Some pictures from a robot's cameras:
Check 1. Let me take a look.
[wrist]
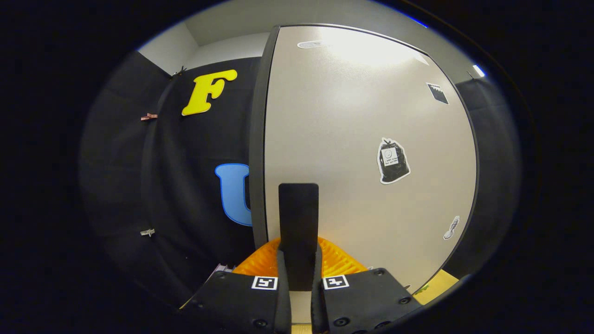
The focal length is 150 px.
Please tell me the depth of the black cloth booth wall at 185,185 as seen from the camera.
About 22.4 inches from the camera.

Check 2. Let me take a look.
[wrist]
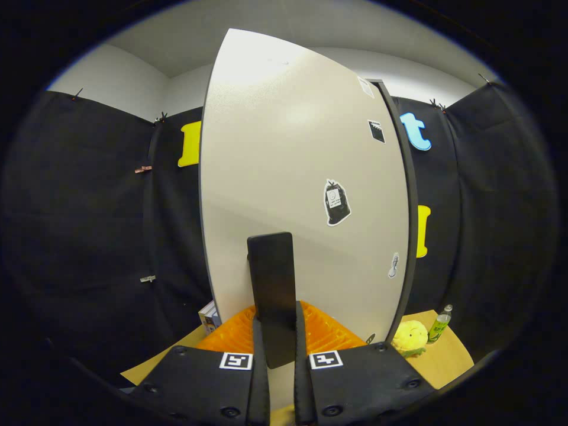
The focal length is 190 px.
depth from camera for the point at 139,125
About 32.4 inches.

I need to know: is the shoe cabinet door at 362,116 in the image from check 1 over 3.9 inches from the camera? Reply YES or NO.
YES

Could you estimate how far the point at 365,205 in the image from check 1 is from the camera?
Roughly 5.8 inches from the viewpoint.

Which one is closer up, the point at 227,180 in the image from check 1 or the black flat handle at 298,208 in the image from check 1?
I'd say the black flat handle at 298,208 in the image from check 1.

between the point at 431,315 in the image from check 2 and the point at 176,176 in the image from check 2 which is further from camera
I'd go with the point at 176,176 in the image from check 2.

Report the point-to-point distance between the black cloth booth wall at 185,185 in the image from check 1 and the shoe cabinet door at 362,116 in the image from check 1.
I get 29.7 inches.

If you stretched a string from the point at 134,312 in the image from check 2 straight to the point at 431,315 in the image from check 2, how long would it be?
Best guess: 56.5 inches.

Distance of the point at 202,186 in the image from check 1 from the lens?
22.7 inches from the camera.

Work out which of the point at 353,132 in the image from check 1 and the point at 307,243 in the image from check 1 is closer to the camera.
That would be the point at 307,243 in the image from check 1.

